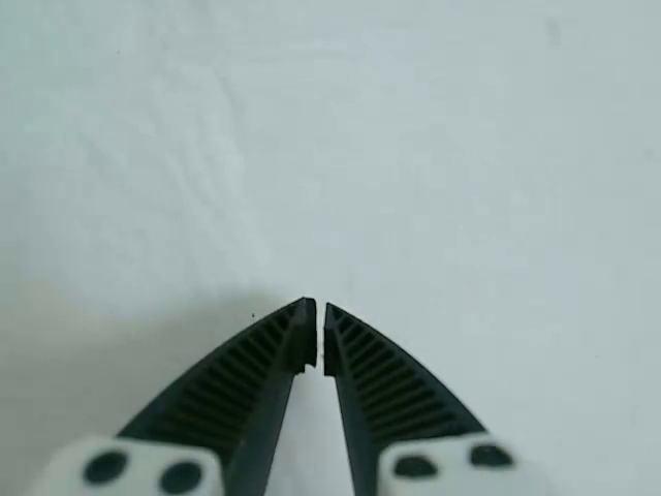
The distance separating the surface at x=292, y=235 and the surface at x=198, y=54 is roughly 0.06 m.
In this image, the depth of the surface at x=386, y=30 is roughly 0.15 m.
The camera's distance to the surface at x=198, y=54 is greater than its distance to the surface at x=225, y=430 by 0.06 m.
